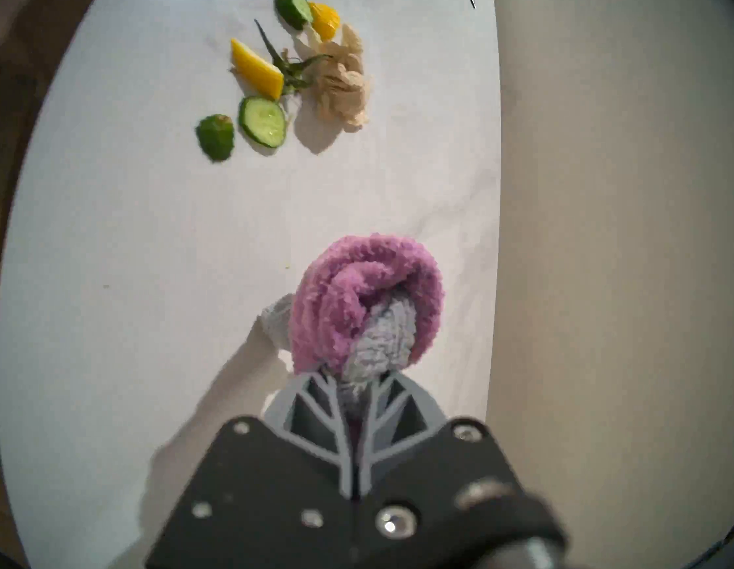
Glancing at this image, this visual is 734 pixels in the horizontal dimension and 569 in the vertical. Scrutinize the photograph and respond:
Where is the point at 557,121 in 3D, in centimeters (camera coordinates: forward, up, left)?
(85.9, 47.6, -56.3)

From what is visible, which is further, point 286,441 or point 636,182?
point 636,182

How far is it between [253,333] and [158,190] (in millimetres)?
87

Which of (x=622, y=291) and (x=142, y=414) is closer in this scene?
(x=142, y=414)

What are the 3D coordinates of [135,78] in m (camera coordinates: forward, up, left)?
(0.110, 0.086, 0.096)

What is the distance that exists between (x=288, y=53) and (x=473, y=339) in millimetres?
553

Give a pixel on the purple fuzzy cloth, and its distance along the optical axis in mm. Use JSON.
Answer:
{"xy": [367, 290], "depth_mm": 103}

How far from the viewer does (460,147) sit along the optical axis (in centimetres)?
49.4

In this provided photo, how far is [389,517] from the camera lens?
0.051 m

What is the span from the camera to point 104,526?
0.103 metres

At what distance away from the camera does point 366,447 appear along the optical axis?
71 millimetres

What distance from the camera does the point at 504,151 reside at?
0.941 meters

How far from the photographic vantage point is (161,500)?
0.128 m

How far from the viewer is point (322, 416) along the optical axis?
0.081m

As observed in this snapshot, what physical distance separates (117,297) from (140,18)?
12.0cm

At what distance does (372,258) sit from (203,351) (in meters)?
0.100

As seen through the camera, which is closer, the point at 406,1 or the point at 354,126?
the point at 354,126

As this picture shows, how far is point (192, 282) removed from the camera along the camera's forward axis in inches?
5.59
